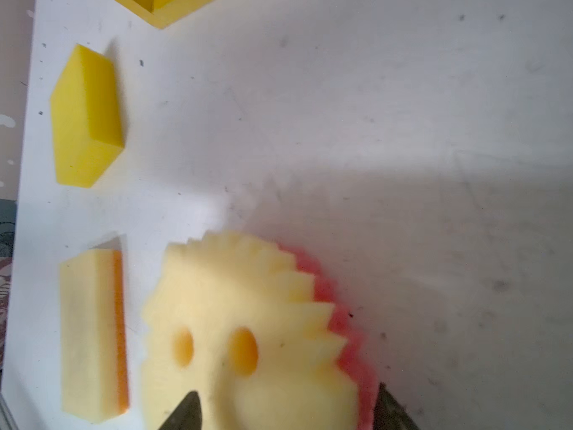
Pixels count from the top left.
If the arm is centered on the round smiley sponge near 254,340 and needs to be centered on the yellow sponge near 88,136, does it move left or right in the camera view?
left
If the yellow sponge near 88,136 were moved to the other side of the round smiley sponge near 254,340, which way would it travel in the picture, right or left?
right
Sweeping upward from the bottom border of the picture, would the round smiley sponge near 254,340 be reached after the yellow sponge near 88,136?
no
